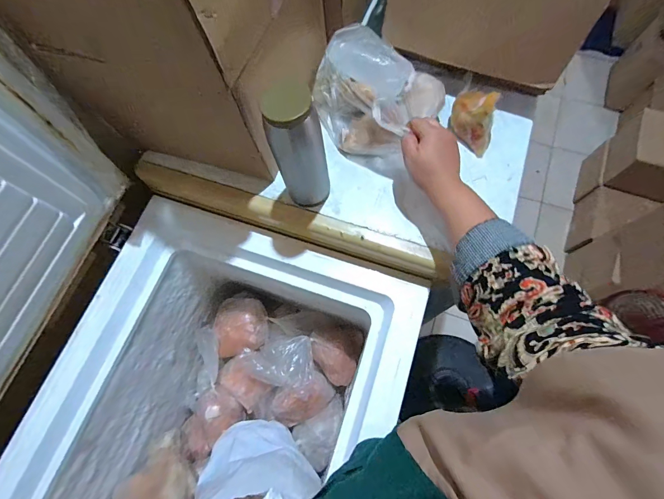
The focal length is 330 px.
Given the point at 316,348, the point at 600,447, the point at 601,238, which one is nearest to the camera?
the point at 600,447

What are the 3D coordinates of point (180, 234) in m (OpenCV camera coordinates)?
(-0.299, -0.030, 0.654)

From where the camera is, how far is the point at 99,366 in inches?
23.02

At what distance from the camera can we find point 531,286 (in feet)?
1.16

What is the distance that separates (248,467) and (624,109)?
80.11 inches

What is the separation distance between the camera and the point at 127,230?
64.9 cm

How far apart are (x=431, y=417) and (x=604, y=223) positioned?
4.339ft

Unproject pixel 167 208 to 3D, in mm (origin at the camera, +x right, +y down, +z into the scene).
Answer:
(-324, -80, 656)

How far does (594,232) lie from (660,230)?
400 mm

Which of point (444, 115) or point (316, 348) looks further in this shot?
point (316, 348)

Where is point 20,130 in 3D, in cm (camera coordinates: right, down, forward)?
(-37.5, -14.4, 40.0)

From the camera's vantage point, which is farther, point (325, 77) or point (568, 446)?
point (325, 77)

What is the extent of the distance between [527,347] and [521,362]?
1.5cm

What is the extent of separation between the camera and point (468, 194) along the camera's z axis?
0.44 metres

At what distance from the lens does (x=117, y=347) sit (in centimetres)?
59.4

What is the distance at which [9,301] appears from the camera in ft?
1.47

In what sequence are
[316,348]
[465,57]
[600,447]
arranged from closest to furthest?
[600,447] < [465,57] < [316,348]

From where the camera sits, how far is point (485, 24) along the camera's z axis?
504 mm

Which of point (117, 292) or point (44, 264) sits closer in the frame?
point (44, 264)

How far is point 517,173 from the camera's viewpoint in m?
0.56

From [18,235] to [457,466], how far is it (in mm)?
557

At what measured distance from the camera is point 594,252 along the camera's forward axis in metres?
1.16

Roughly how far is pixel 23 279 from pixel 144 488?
50.4 cm
